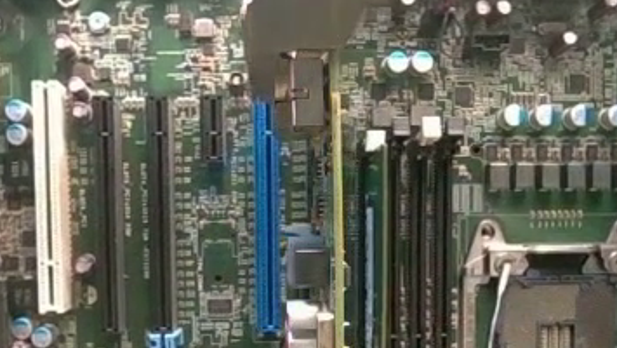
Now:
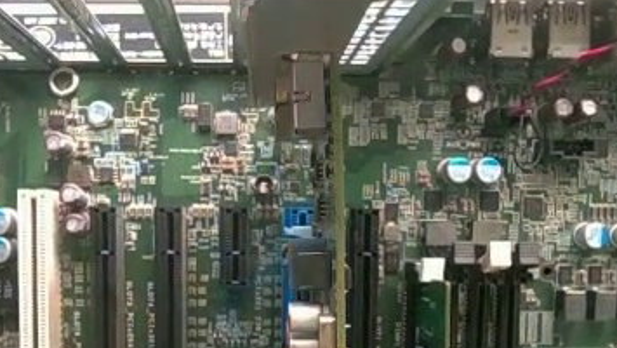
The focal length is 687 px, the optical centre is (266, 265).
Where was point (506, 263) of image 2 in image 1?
[437, 135]
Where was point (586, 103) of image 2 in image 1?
[502, 3]
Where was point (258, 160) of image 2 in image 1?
[231, 60]
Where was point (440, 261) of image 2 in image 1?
[381, 133]
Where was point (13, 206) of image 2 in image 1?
[27, 99]
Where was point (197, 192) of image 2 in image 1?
[181, 87]
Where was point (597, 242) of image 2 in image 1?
[514, 121]
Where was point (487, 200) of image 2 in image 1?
[424, 91]
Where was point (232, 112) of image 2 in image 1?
[208, 19]
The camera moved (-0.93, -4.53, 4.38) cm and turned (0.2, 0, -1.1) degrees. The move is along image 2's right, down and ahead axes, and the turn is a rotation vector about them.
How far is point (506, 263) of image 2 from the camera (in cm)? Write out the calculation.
In image 1: (437, 135)
Lens distortion: small
Corrected for the turn = (437, 135) rotated by (-0.2, 0, 1.1) degrees = (439, 141)
Shift in y = 141 − 263 = -122 px
Pixels from centre = 141 − 265 = -124 px
Depth = (focal length × move down − pixels from centre × move ahead) ÷ shift = (687 × (-4.53) − (-124) × 4.38) ÷ (-122) = (-3112.11 − (-543.12)) ÷ (-122) = -2568.99 ÷ (-122) = 21.1 cm
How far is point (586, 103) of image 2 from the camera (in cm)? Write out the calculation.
In image 1: (502, 3)
Lens distortion: small
Corrected for the turn = (502, 3) rotated by (-0.2, 0, 1.1) degrees = (507, 10)
Shift in y = 10 − 103 = -93 px
Pixels from centre = 10 − 265 = -255 px
Depth = (focal length × move down − pixels from centre × move ahead) ÷ shift = (687 × (-4.53) − (-255) × 4.38) ÷ (-93) = (-3112.11 − (-1116.9)) ÷ (-93) = -1995.21 ÷ (-93) = 21.5 cm
